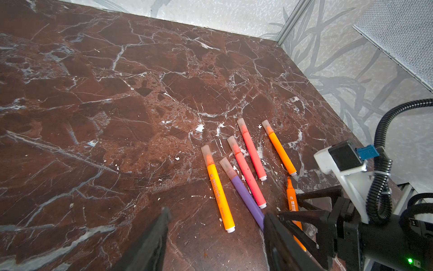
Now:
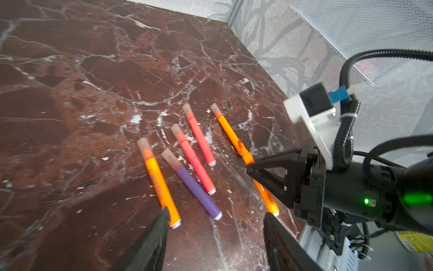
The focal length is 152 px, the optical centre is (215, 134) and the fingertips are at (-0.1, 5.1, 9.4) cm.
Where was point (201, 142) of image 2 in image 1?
[253, 156]
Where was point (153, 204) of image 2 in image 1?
[211, 205]
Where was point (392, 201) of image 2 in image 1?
out of view
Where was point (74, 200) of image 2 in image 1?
[155, 188]
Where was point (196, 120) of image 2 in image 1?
[249, 134]
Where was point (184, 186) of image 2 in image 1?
[238, 195]
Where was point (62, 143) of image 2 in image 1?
[149, 141]
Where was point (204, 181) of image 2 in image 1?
[256, 194]
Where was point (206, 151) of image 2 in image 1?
[257, 165]
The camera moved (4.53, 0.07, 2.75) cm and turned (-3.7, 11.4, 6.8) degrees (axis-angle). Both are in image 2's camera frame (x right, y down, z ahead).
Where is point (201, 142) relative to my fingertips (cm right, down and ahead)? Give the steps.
Match in image 1: (253, 156)
Lens distortion: small
Corrected for the turn = (253, 156) rotated by (3.7, -11.4, -6.8) degrees = (224, 143)
Disparity in x = 224 - 201 = 23 px
Pixels from centre = 224 - 215 = 9 px
Depth = (focal length * move right - pixels from centre * move ahead) / disparity = (152 * 4.53 - 9 * 2.75) / 23 = (688.56 - 24.75) / 23 = 663.81 / 23 = 28.9 cm
Right of the camera ≈ -2.7 cm
Down from the camera ≈ 1.3 cm
From the fingertips = (right, down, depth) - fingertips = (-2.7, 1.3, 28.9) - (-0.1, 5.1, 9.4) = (-2.6, -3.8, 19.5) cm
Would closing now pinch that exact spot? no
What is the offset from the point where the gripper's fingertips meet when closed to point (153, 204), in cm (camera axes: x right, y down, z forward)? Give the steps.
Match in image 1: (211, 205)
Lens distortion: small
Corrected for the turn = (211, 205) rotated by (3.7, -11.4, -6.8) degrees = (189, 196)
Disparity in x = 189 - 153 = 36 px
Pixels from centre = 189 - 215 = -26 px
Depth = (focal length * move right - pixels from centre * move ahead) / disparity = (152 * 4.53 - (-26) * 2.75) / 36 = (688.56 - (-71.5)) / 36 = 760.06 / 36 = 21.1 cm
Right of the camera ≈ -8.7 cm
Down from the camera ≈ 9.0 cm
From the fingertips = (right, down, depth) - fingertips = (-8.7, 9.0, 21.1) - (-0.1, 5.1, 9.4) = (-8.6, 3.9, 11.7) cm
Would closing now pinch that exact spot? no
